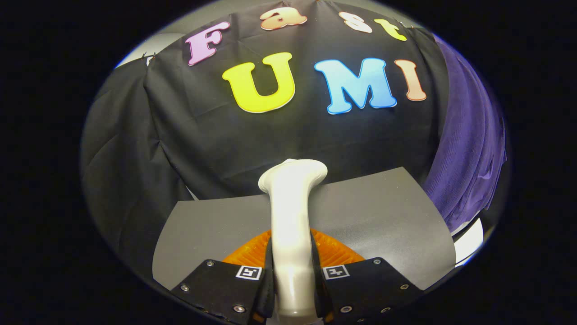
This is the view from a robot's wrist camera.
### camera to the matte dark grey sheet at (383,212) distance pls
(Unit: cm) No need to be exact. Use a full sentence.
The range from the camera to the matte dark grey sheet at (383,212) is 17 cm.

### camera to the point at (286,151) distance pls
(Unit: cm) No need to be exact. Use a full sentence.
The range from the camera to the point at (286,151) is 68 cm.

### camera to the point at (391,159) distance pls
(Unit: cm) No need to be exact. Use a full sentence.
The range from the camera to the point at (391,159) is 68 cm.

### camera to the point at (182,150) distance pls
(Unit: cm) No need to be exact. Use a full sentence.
The range from the camera to the point at (182,150) is 56 cm.

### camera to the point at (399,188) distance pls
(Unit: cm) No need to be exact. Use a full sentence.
The range from the camera to the point at (399,188) is 19 cm.

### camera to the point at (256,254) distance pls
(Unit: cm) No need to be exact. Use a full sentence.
The range from the camera to the point at (256,254) is 9 cm.

